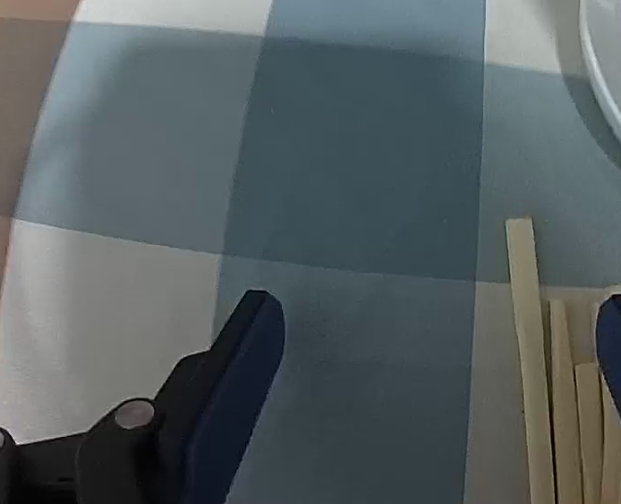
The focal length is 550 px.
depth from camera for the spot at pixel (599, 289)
131 mm
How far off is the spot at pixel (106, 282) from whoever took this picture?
140 mm
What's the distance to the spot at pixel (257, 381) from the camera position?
105 mm
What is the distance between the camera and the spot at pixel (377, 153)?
142 mm
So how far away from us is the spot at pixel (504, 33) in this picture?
145 mm
